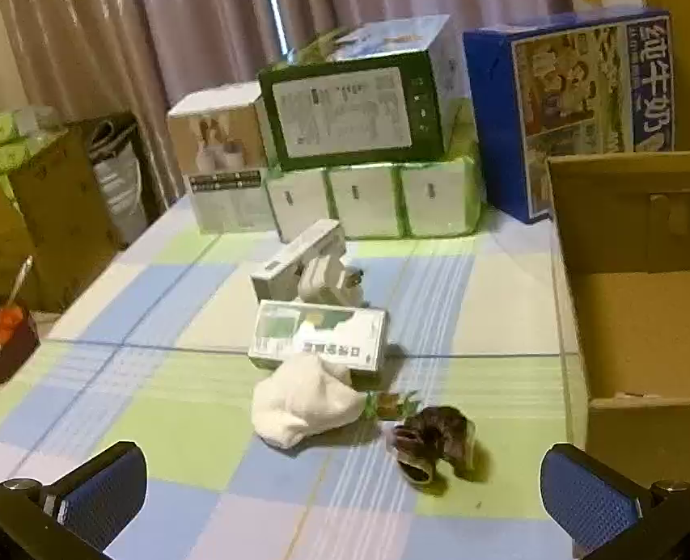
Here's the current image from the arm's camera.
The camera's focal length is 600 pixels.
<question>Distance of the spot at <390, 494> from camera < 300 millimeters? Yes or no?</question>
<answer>No</answer>
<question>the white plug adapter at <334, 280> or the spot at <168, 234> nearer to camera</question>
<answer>The white plug adapter at <334, 280>, I think.</answer>
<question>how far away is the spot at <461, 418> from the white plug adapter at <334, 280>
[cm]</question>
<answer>About 21.4 centimeters, straight-line.</answer>
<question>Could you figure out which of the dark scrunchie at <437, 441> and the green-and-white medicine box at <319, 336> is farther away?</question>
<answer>Looks like the green-and-white medicine box.</answer>
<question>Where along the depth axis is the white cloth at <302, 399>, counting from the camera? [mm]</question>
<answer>The white cloth at <302, 399> sits about 453 millimeters away.</answer>
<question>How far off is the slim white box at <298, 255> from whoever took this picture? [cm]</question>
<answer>59.8 centimeters or so.</answer>
